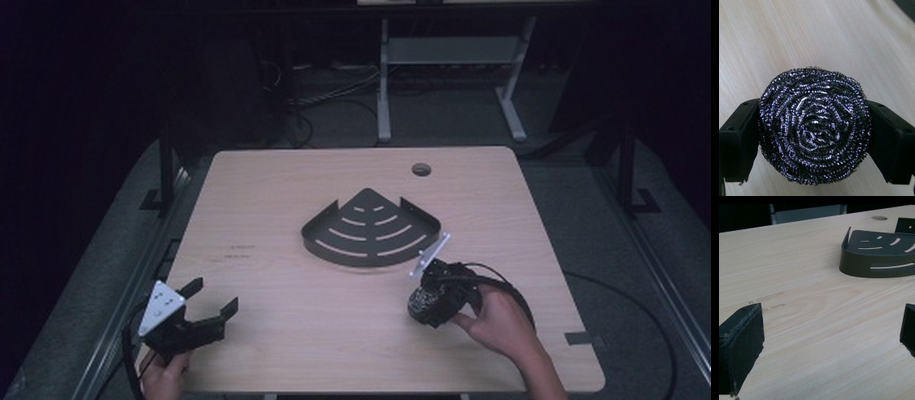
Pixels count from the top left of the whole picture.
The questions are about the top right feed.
So how far away from us is the steel wool scourer at (x=814, y=126) in this picture?
around 2.8 inches

distance the steel wool scourer at (x=814, y=126) and the point at (x=878, y=39)
around 4.5 inches

What's the z-distance of the point at (x=749, y=180) from the camera?
around 5.4 inches

Estimate how far from the lens the point at (x=792, y=162) is.
around 2.8 inches

